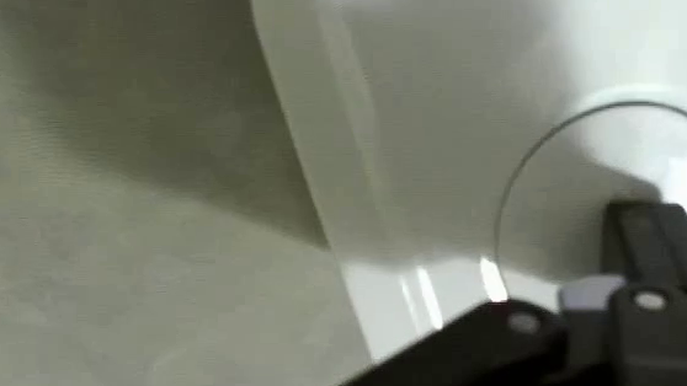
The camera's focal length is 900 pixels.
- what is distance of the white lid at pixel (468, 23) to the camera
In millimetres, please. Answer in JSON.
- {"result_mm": 164}
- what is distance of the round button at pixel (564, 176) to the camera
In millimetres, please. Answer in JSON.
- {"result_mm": 174}
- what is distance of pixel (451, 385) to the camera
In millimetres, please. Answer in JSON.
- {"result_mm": 106}
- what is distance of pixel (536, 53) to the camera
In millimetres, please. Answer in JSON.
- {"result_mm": 166}
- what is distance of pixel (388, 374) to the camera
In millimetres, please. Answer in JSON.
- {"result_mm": 110}
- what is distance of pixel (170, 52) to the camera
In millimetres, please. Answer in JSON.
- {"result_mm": 313}
